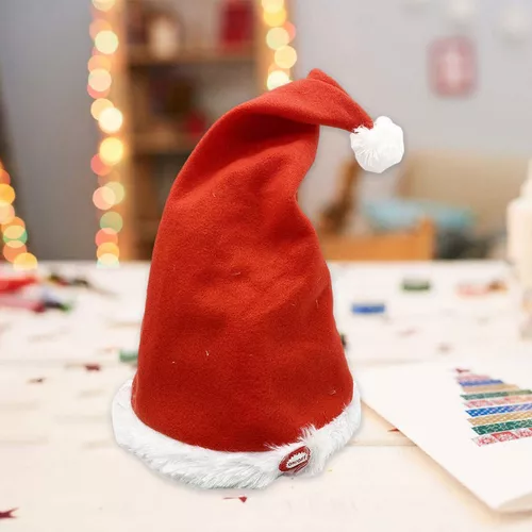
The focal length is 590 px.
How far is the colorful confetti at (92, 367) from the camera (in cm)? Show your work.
Edge pixels: (83, 367), (100, 367)
Actual span: about 1.9 cm
Apparent span = 100 - 83 = 17 px
Distance = focal length * actual span / apparent span = 590 * 1.9 / 17 = 65.9 cm
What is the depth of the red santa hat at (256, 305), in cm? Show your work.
Edge pixels: (325, 72), (214, 489)
Actual span: about 31.7 cm
Apparent span = sqrt((325 - 214)^2 + (489 - 72)^2) = 432 px
Distance = focal length * actual span / apparent span = 590 * 31.7 / 432 = 43.3 cm
